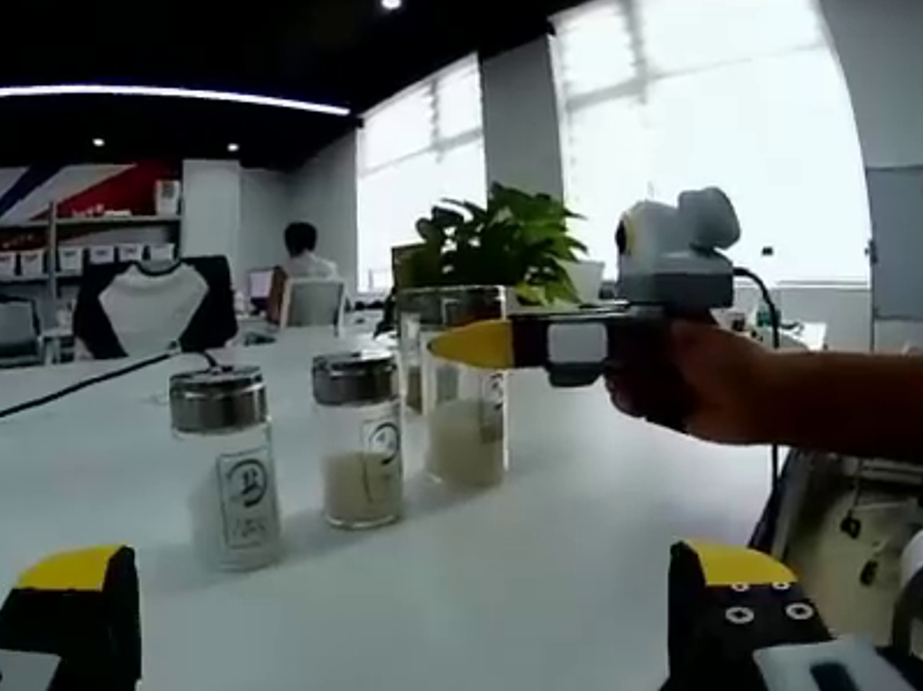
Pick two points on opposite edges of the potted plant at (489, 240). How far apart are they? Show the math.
True size ~ 37.5 cm
Endpoints: (417, 230), (576, 253)
Apparent size = sqrt((576 - 417)**2 + (253 - 230)**2) = 161 px
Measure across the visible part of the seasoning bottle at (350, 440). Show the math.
True size ~ 3.8 cm
Endpoints: (324, 443), (400, 436)
Apparent size = sqrt((400 - 324)**2 + (443 - 436)**2) = 76 px
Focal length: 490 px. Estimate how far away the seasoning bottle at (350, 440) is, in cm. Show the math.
Depth = focal length * true size / apparent size = 490 * 3.8 / 76 = 24.5 cm
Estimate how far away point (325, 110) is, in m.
3.880
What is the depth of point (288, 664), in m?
0.134
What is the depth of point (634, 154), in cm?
229.9
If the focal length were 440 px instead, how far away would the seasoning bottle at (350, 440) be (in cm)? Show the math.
Depth = focal length * true size / apparent size = 440 * 3.8 / 76 = 22.0 cm
